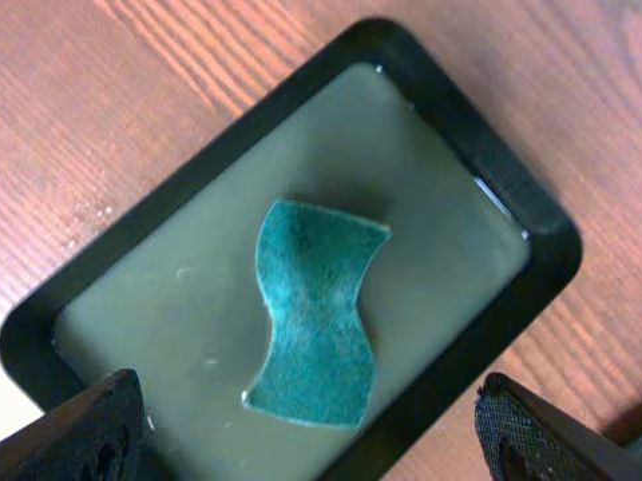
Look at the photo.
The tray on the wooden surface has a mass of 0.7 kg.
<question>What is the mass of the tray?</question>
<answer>0.7 kg</answer>
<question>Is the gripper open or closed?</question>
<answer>It is open.</answer>
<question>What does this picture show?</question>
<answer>A teal, curved piece of spongy or cloth-like material lies in a black-rimmed tray on a wooden surface, with dark gripper fingers at the bottom edge.</answer>
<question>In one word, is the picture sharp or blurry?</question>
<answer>Blurry</answer>
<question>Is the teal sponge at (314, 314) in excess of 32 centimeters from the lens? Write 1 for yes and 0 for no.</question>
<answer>0</answer>
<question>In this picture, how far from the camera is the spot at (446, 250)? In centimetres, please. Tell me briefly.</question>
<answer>Somewhere near 27.4 centimeters.</answer>
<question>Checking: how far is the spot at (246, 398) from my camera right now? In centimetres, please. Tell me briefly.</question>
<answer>Looks like 22.8 centimeters.</answer>
